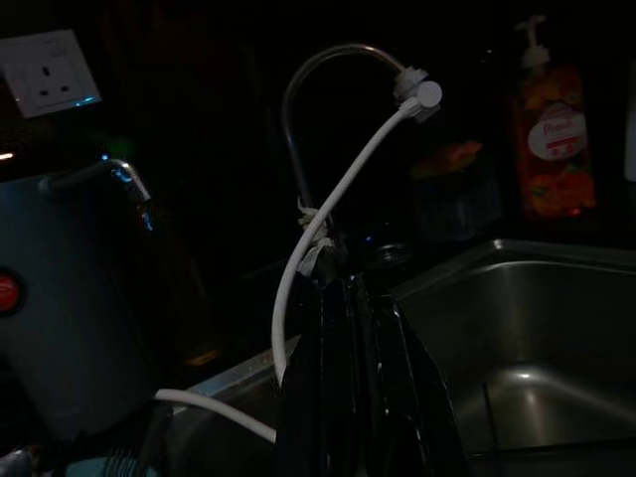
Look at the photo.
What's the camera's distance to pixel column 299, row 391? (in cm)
7.0 cm.
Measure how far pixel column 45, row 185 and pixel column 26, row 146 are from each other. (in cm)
14.9 cm.
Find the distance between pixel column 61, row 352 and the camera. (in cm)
35.9 cm.
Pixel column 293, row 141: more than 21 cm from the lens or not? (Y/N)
Y.
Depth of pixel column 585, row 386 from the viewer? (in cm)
50.5 cm.
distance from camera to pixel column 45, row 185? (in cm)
34.2 cm.
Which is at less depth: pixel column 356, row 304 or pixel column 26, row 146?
Pixel column 356, row 304.
